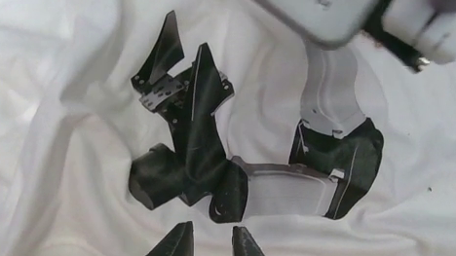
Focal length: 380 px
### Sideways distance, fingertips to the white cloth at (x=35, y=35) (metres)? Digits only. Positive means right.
-0.124

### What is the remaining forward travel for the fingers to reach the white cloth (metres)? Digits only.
0.157

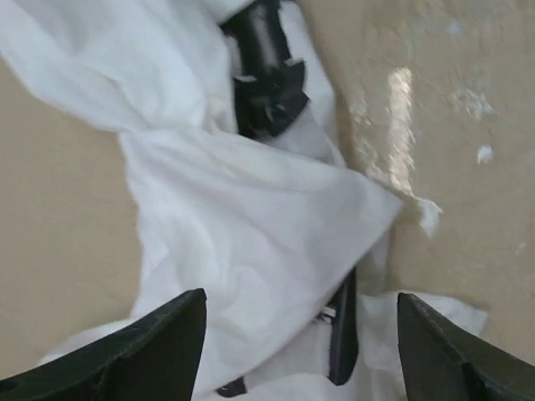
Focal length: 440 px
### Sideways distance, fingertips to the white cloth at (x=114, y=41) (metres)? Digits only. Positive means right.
-0.126

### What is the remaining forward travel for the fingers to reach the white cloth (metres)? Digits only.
0.196

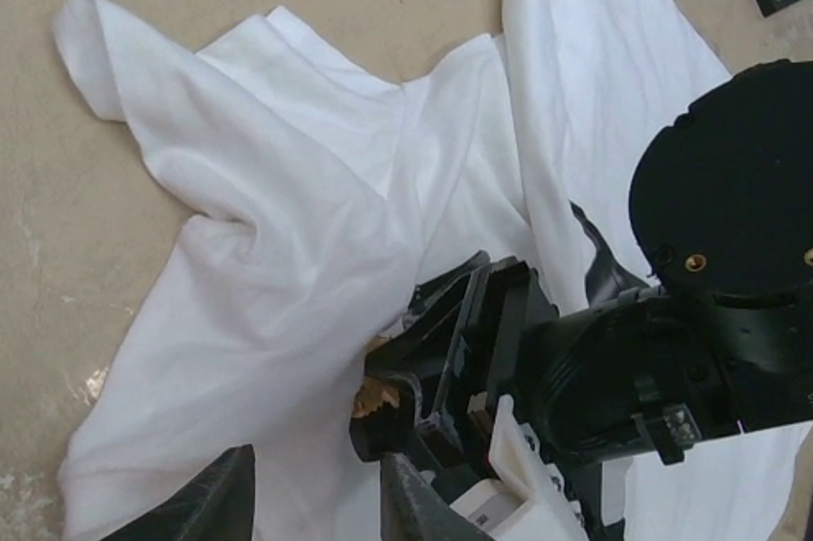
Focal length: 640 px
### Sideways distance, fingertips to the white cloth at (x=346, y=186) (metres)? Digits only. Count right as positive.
0.007

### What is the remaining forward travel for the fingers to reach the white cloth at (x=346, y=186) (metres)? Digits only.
0.190

